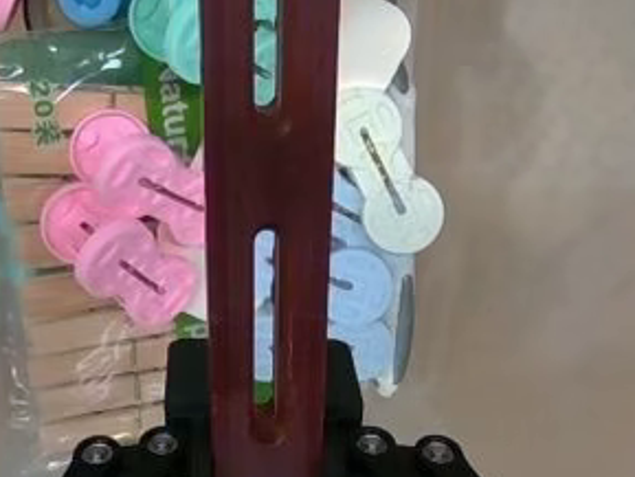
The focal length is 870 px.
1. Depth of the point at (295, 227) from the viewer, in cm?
Looks like 14.2 centimeters.
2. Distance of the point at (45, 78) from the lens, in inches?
Somewhere near 9.3 inches.
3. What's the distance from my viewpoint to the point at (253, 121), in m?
The camera is 0.134 meters from the point at (253, 121).
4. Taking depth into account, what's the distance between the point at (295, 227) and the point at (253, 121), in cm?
~1.9 centimeters
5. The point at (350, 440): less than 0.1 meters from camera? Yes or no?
No.
